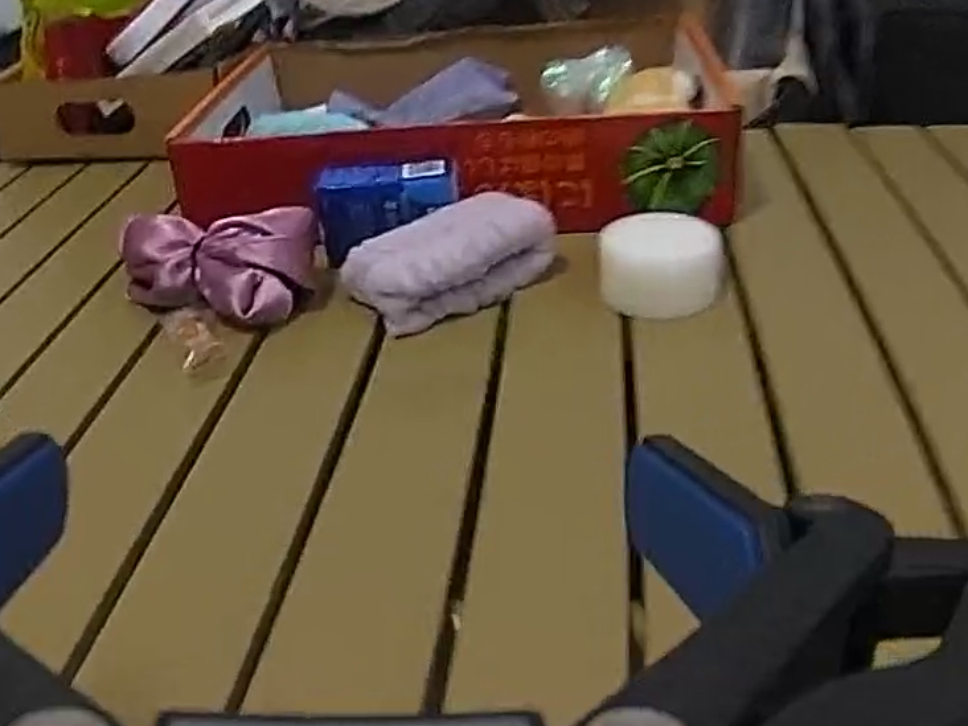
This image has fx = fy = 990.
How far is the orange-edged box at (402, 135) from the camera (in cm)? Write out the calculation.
True span ≈ 31.9 cm
Edges: (168, 149), (741, 117)
Apparent span = √((741 − 168)² + (149 − 117)²) = 574 px
Depth = focal length × true span ÷ apparent span = 990 × 31.9 ÷ 574 = 55.0 cm
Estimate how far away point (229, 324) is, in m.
0.491
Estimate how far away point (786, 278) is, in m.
0.459
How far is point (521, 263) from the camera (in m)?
0.483
